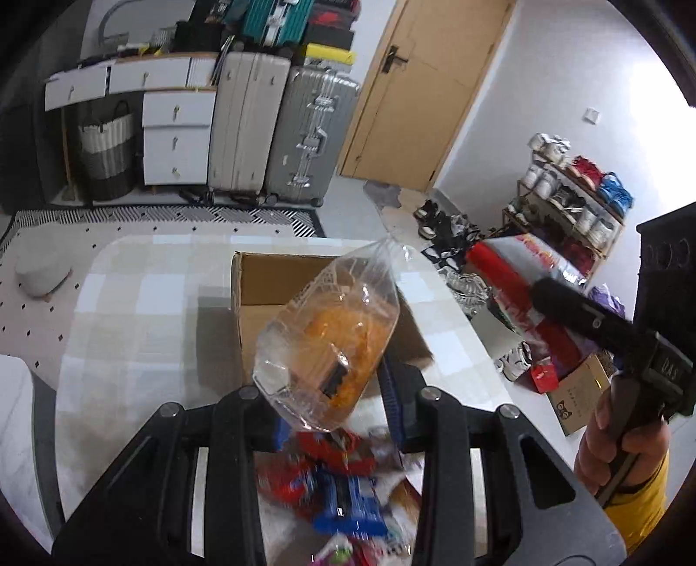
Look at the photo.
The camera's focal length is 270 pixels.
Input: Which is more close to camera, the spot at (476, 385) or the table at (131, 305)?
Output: the table at (131, 305)
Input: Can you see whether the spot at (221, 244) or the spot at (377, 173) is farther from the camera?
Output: the spot at (377, 173)
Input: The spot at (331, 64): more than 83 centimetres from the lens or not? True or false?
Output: true
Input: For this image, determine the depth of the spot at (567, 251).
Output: 117.3 centimetres
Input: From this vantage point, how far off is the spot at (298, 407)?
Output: 7.8 centimetres
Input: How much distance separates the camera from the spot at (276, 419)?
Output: 7.2 centimetres
